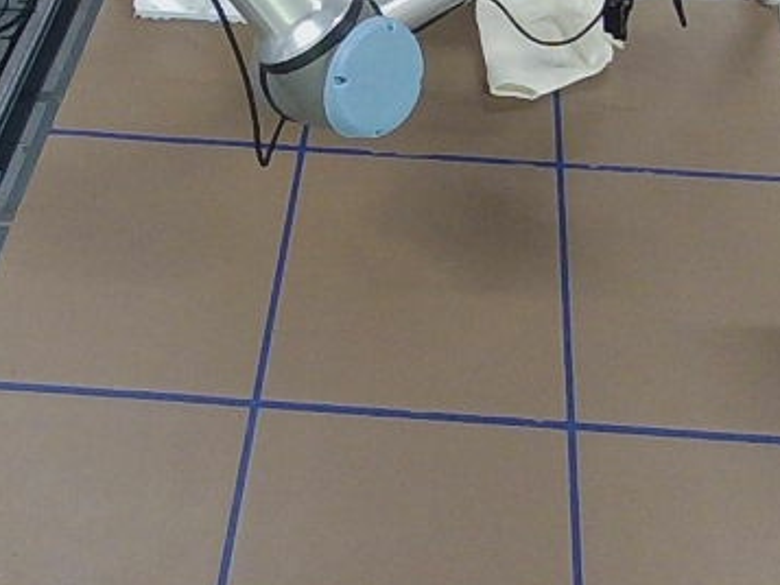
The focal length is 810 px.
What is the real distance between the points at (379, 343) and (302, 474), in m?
0.189
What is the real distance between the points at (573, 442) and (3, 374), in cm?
73.3
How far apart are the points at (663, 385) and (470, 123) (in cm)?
48.9
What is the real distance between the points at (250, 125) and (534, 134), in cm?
44.9
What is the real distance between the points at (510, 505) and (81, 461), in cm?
51.9
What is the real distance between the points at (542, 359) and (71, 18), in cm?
215.0
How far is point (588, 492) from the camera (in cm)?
96.0
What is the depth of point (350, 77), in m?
0.746
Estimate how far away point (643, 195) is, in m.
1.208
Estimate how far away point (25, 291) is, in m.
1.111
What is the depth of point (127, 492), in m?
0.960
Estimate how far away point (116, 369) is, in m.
1.049
